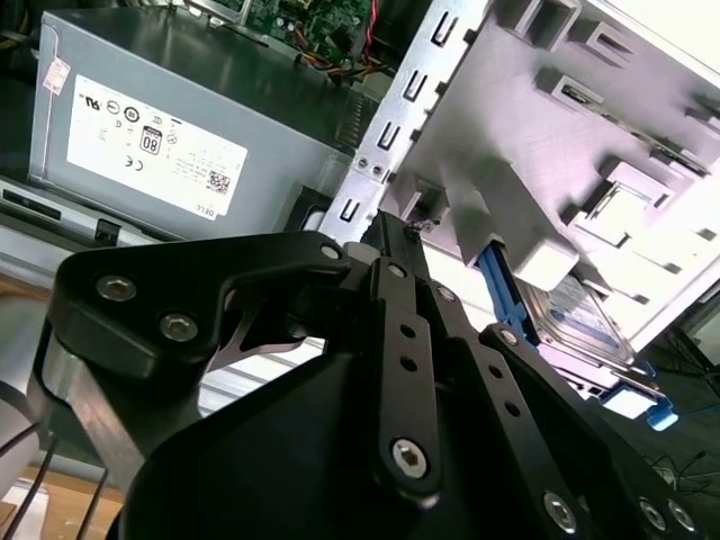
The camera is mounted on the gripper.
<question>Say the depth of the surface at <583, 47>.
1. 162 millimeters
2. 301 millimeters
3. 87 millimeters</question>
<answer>2</answer>
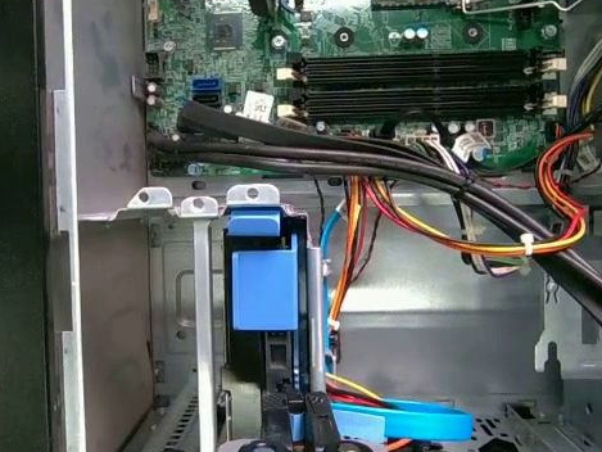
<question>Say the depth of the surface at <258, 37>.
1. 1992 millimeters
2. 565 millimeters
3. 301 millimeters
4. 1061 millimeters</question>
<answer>3</answer>
